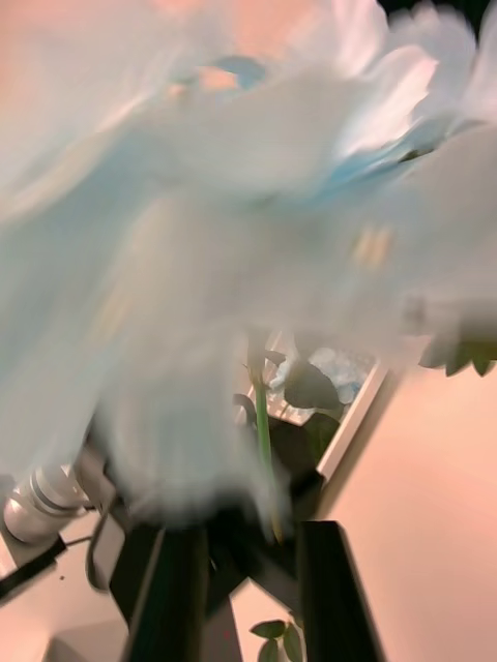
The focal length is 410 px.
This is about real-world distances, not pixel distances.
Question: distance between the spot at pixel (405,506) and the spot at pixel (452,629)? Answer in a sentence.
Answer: The distance is about 0.135m.

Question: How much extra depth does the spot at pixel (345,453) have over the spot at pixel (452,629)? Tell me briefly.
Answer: Around 0.275m deeper.

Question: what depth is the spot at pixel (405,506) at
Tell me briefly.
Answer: Maybe 0.497m.

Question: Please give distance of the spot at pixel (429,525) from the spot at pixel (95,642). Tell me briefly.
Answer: About 3.026m.

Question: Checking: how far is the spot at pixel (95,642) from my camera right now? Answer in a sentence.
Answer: It's roughly 2.598m from the lens.

